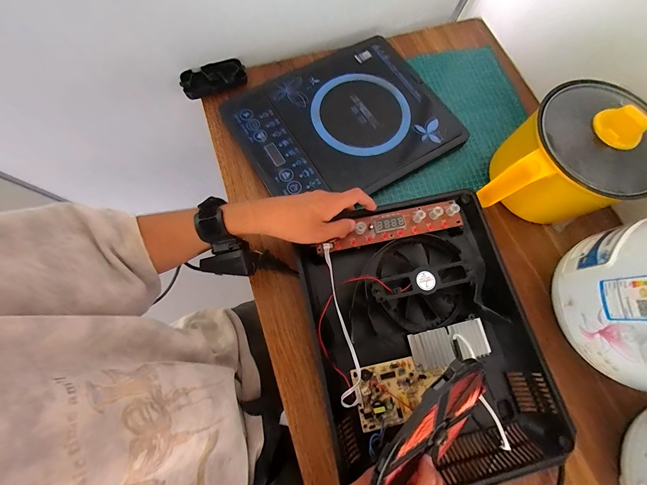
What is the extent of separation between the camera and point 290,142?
1.487 ft

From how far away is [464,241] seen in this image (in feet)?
1.34

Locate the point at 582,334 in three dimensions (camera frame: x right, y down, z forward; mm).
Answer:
(327, 116, 349)

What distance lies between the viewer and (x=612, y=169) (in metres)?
0.38

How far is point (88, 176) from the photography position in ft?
2.39

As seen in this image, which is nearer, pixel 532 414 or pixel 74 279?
pixel 74 279

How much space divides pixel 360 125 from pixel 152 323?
0.41 metres

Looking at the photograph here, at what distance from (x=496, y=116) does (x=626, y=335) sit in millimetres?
392

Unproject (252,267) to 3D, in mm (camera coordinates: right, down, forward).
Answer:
(-85, 30, 334)

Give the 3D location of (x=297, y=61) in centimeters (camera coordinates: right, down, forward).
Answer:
(-4.9, -34.6, 52.8)

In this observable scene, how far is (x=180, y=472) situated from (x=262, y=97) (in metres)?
0.52

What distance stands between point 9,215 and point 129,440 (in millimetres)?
224

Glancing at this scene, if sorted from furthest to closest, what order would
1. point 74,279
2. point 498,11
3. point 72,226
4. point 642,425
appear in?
1. point 498,11
2. point 642,425
3. point 72,226
4. point 74,279

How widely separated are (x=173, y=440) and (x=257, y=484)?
10.66 inches

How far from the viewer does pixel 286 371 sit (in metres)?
0.37

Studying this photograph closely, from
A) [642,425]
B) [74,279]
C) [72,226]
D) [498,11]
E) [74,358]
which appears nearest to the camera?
[74,358]

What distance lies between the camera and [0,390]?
163 mm

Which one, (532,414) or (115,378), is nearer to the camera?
(115,378)

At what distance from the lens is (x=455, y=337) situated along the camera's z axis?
35.4 centimetres

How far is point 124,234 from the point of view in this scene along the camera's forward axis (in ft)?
1.04

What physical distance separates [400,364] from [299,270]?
180 millimetres

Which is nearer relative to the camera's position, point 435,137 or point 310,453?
point 310,453

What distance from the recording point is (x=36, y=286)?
0.22m
